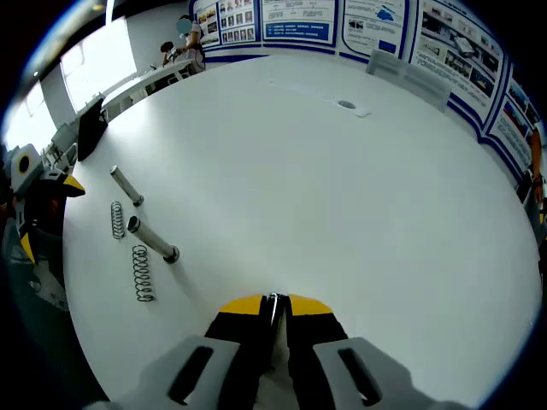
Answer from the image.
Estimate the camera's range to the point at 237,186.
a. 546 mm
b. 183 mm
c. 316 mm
b. 183 mm
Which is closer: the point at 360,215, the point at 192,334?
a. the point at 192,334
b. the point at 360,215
a. the point at 192,334
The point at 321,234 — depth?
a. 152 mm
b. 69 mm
a. 152 mm
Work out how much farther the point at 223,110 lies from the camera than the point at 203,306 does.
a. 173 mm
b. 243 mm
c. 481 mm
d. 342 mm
a. 173 mm
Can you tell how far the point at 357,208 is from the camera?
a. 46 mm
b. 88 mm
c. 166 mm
c. 166 mm
